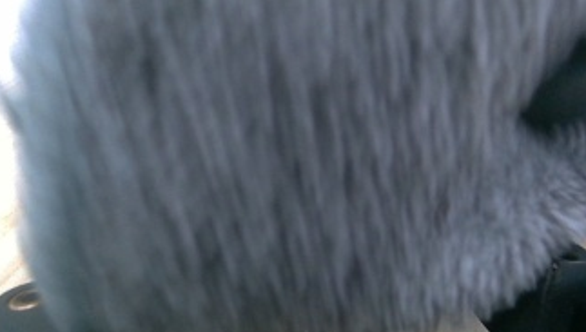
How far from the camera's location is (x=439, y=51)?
0.054 m

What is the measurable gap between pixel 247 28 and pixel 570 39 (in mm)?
40

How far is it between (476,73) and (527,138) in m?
0.012

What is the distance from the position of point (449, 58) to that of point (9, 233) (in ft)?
0.406

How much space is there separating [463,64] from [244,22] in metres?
0.030

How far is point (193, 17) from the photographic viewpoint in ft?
0.163

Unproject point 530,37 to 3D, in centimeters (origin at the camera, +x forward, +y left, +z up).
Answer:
(4.9, -2.9, 1.5)

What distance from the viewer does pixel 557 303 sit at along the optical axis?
60 mm

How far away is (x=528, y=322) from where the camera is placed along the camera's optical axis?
6.3cm

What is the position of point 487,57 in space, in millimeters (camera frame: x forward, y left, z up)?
(55, -26, 15)

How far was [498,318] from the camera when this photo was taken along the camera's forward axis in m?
0.071

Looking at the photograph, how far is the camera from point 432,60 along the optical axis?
0.054 meters

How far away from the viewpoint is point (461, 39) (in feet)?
0.177

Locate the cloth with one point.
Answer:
(283,149)

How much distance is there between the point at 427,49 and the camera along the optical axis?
0.054 meters
